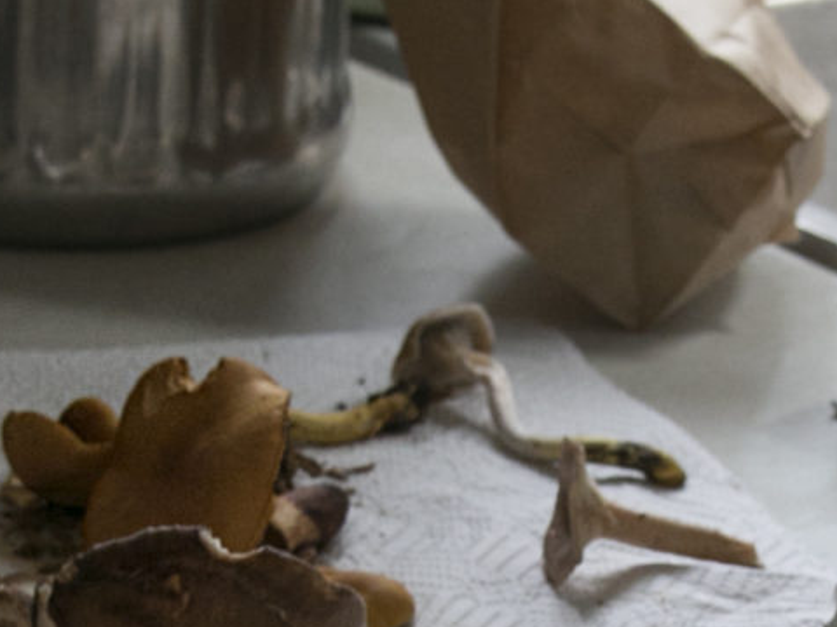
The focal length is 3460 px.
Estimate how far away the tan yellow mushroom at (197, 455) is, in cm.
98.0
